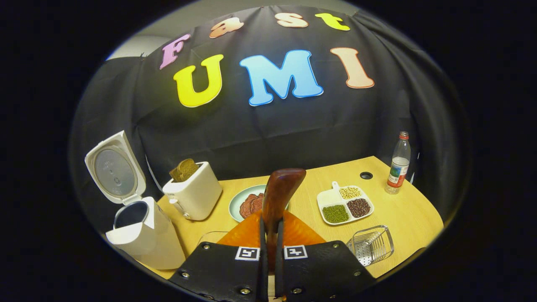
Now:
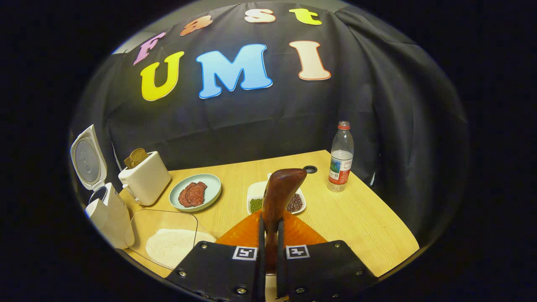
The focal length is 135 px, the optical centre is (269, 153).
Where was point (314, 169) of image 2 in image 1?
[369, 175]
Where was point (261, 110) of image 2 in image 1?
[316, 118]
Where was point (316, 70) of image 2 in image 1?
[361, 78]
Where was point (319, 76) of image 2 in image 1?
[365, 84]
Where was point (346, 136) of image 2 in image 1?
[406, 145]
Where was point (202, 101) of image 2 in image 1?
[252, 108]
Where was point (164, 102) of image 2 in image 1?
[207, 108]
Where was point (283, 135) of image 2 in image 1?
[337, 142]
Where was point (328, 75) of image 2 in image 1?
[372, 83]
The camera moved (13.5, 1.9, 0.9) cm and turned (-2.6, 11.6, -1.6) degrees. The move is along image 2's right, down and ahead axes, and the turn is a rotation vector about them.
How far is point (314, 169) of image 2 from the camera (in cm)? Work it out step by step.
Same point in image 1: (369, 175)
Lens distortion: too large to triangulate
Estimated depth ≈ 48.9 cm
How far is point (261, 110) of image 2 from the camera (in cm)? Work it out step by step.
Same point in image 1: (316, 118)
Lens distortion: too large to triangulate
Estimated depth ≈ 58.0 cm
